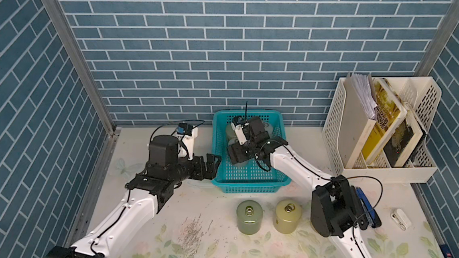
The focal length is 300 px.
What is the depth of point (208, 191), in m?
1.028
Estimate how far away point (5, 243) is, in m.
0.704
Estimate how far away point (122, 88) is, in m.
1.125
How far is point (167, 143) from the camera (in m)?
0.656
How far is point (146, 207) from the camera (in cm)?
57.1
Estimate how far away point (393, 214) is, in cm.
96.9
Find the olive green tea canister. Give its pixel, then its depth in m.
(286, 220), 0.887 m
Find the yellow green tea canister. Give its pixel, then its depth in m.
(249, 212), 0.884 m
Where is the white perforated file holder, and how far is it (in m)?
(375, 129), 1.016 m
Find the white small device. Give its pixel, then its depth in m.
(399, 216), 0.944 m
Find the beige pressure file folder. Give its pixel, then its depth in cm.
(355, 122), 83.4 cm
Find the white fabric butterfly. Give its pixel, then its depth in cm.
(120, 163), 112.1 cm
